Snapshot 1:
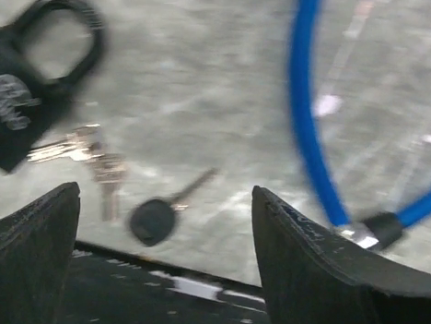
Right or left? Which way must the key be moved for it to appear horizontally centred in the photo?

Right.

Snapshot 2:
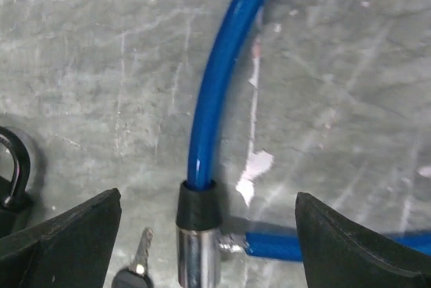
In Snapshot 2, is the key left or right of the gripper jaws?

Left.

